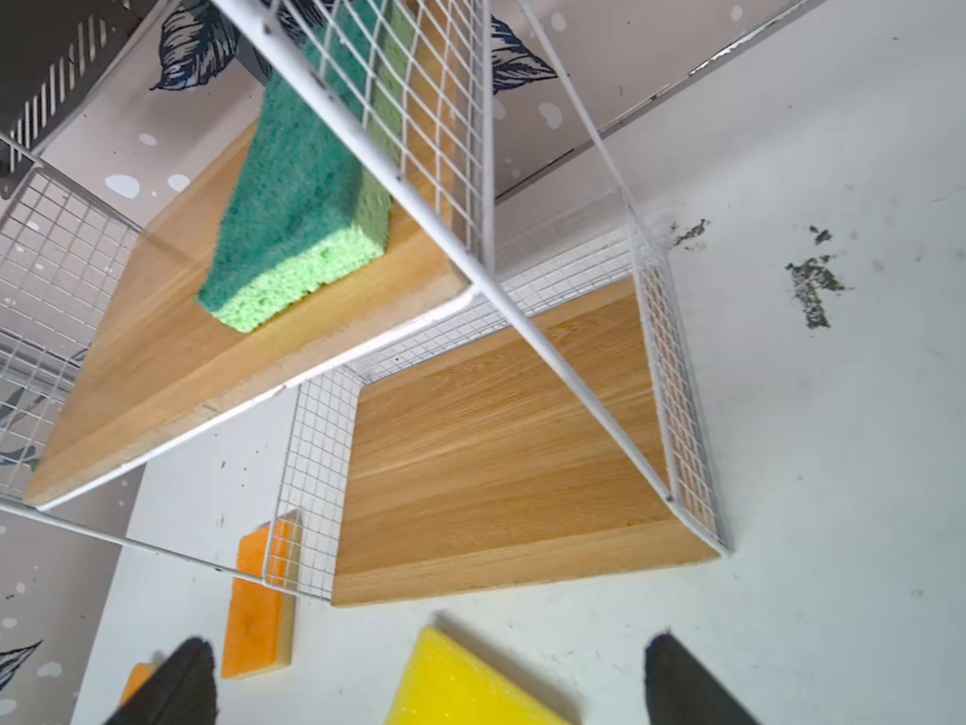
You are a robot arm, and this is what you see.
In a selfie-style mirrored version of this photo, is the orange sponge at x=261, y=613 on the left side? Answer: No.
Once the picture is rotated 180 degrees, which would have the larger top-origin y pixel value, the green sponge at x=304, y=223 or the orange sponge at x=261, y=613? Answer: The green sponge.
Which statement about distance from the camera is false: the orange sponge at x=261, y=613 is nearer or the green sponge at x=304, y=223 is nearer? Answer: The orange sponge is nearer.
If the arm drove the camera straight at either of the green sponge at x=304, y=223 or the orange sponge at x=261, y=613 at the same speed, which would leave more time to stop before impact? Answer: The orange sponge.
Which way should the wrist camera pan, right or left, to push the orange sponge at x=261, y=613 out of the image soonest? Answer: Right.
